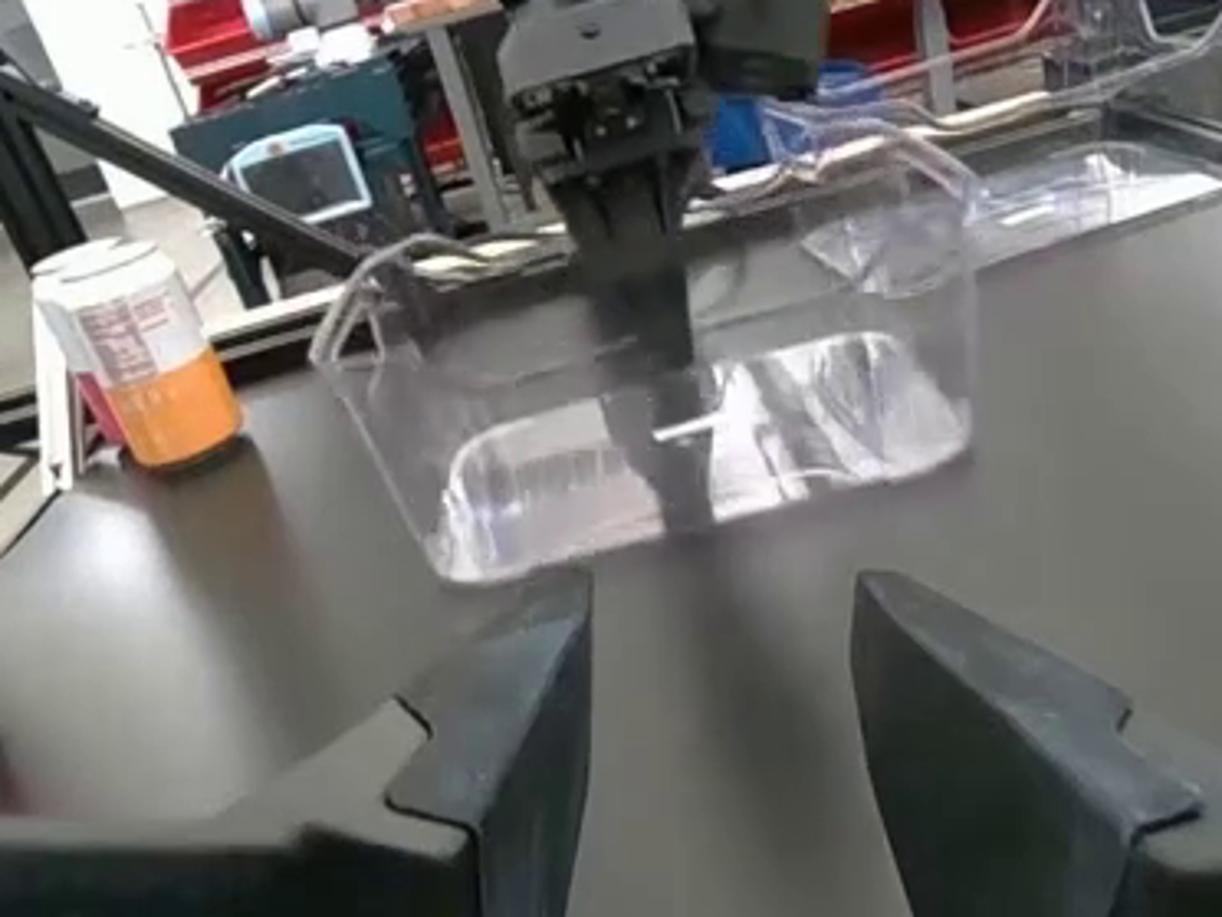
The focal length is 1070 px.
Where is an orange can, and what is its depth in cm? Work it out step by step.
Location: (119, 290)
Opposite edges: (101, 253), (199, 454)
Apparent span = sqrt((199 - 101)^2 + (454 - 253)^2) = 224 px
Actual span: about 12.3 cm
Distance from the camera = focal length * actual span / apparent span = 1070 * 12.3 / 224 = 58.8 cm
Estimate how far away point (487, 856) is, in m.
0.059
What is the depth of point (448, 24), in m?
2.601
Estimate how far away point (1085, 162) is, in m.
0.698
